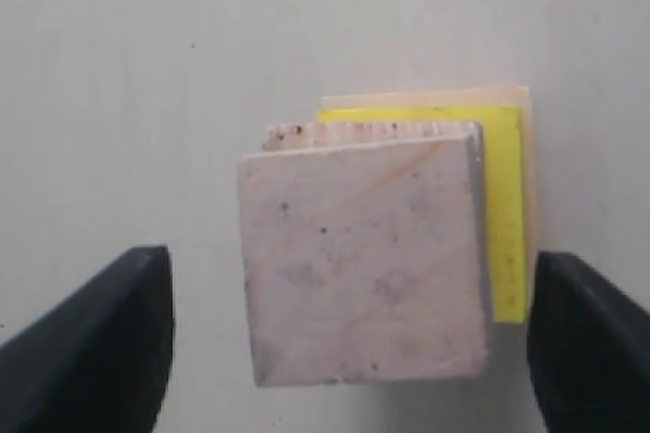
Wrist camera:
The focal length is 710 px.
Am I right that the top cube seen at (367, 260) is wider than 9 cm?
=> No
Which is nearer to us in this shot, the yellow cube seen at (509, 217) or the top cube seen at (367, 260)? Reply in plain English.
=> Comparing the yellow cube seen at (509, 217) and the top cube seen at (367, 260), the smaller distance from the camera belongs to the top cube.
